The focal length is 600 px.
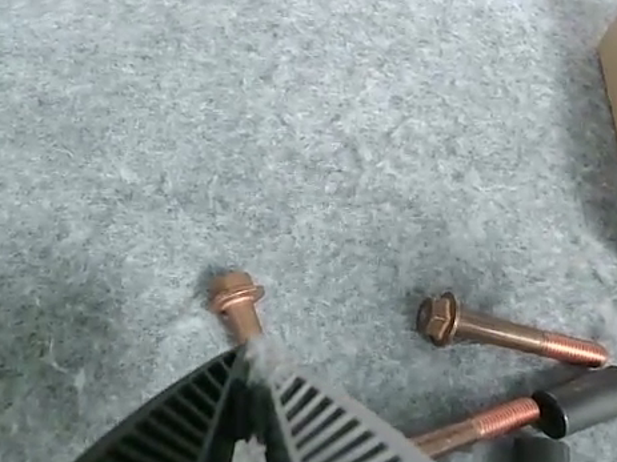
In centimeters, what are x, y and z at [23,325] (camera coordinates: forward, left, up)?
(19.3, 9.3, -3.1)

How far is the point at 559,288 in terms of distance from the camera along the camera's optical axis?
24.0 cm

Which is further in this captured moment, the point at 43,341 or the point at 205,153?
the point at 205,153

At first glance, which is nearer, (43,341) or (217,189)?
(43,341)

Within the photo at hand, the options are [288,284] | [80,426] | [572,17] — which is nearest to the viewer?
[80,426]

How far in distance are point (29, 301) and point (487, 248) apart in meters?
0.17

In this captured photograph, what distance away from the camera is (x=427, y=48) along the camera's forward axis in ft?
0.97

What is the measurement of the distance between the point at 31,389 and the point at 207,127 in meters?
0.12

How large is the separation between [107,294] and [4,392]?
44 mm

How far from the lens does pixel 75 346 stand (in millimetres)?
193

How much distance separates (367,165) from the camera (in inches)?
9.94

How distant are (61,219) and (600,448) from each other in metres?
0.21

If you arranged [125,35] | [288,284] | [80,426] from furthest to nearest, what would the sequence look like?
[125,35] → [288,284] → [80,426]

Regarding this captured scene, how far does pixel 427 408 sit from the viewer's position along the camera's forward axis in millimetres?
206

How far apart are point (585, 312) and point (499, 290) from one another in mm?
35

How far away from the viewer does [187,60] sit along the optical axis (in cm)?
26.2

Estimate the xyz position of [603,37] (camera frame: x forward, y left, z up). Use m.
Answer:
(0.321, -0.151, 0.099)

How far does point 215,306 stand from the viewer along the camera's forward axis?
0.661ft

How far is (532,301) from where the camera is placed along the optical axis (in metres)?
0.23

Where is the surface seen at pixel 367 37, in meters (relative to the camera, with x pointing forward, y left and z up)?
(0.291, -0.027, 0.091)

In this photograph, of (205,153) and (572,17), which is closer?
(205,153)

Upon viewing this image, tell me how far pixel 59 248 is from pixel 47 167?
35 mm

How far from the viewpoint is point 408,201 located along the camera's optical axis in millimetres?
247
